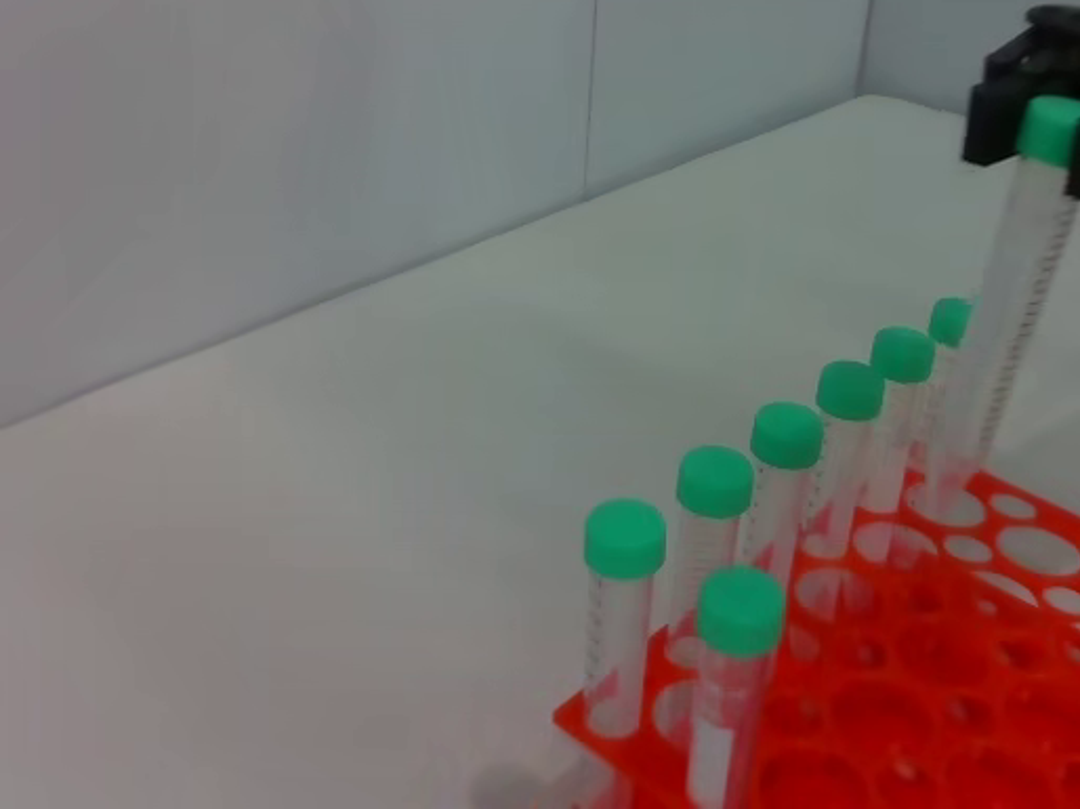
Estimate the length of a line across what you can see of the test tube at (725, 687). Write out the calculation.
Real size ≈ 1.6 cm
Endpoints: (697, 686), (764, 690)
Size in the image = √((764 - 697)² + (690 - 686)²) = 67 px
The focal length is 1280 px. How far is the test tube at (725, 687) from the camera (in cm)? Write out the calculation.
Depth = focal length · real size / size in the image = 1280 · 1.6 / 67 = 30.6 cm
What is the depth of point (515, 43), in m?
0.724
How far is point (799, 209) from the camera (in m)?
0.846
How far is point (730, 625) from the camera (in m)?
0.300
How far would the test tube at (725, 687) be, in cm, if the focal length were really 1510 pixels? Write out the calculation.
Depth = focal length · real size / size in the image = 1510 · 1.6 / 67 = 36.1 cm
